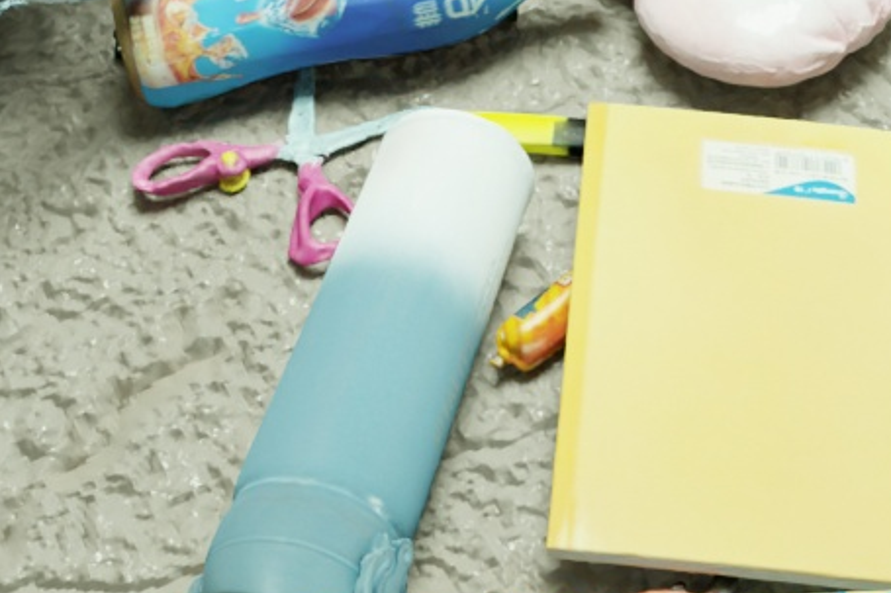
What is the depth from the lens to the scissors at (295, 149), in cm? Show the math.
Opposite edges: (136, 164), (330, 259)
Actual size across the view ≈ 9.1 cm
Size in the image = sqrt((330 - 136)^2 + (259 - 164)^2) = 216 px
Focal length ≈ 1800 px
Distance from the camera = focal length * actual size / size in the image = 1800 * 9.1 / 216 = 75.8 cm
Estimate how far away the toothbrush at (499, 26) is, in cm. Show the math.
Opposite edges: (111, 52), (518, 21)
Actual size across the view ≈ 18.7 cm
Size in the image = sqrt((518 - 111)^2 + (52 - 21)^2) = 408 px
Distance from the camera = focal length * actual size / size in the image = 1800 * 18.7 / 408 = 82.5 cm
